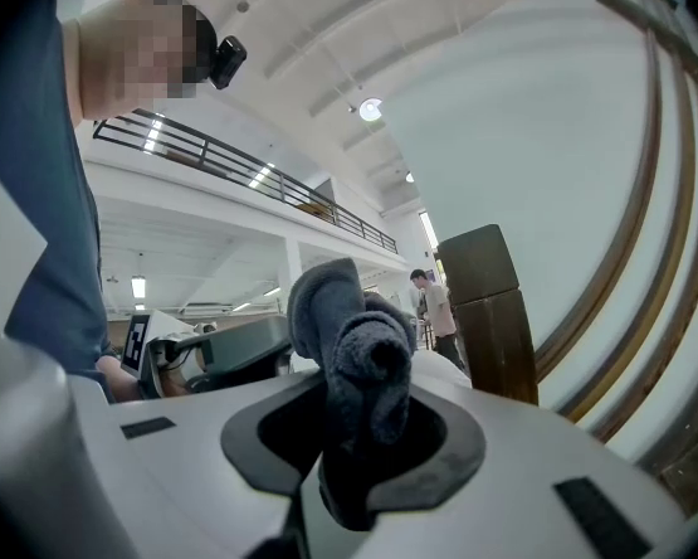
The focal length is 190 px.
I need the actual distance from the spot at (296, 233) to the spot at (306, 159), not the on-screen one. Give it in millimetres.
2835 millimetres.
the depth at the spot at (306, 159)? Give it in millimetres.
4328 millimetres.
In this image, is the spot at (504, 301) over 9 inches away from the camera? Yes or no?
Yes.
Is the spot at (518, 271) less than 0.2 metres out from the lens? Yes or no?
No.
